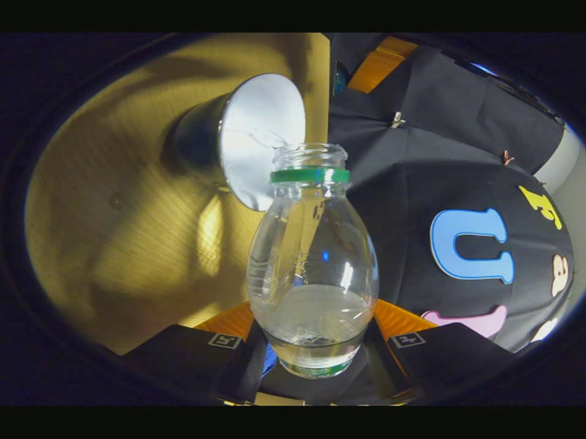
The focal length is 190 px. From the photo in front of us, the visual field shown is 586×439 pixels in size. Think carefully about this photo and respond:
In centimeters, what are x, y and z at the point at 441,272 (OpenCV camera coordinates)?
(41.2, 16.2, 36.7)

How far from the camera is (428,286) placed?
36.2cm

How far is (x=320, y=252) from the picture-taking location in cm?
7.7

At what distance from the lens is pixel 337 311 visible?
0.074m

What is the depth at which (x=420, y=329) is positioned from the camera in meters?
0.063

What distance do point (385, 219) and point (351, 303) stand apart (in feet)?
1.716

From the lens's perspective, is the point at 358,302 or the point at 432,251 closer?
the point at 358,302

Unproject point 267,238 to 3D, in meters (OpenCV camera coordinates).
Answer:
(-0.012, 0.010, 0.084)

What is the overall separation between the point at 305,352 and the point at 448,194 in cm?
60.6

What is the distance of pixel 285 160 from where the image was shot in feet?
0.277

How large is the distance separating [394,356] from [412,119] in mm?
747

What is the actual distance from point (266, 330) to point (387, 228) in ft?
1.743

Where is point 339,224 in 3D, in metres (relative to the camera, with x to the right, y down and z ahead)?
(0.020, 0.002, 0.079)

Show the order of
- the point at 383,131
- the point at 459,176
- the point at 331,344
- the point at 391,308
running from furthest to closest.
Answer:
the point at 383,131 > the point at 459,176 > the point at 391,308 > the point at 331,344

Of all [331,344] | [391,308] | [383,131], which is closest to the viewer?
[331,344]

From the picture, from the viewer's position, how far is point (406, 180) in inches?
19.29

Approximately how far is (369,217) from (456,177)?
1.176 ft

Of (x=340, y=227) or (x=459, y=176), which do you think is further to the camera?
(x=459, y=176)

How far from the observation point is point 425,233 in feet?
1.447

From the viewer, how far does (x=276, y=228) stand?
0.272ft

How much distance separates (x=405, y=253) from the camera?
1.477ft

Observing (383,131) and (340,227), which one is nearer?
(340,227)

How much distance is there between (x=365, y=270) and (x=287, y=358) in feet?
0.271
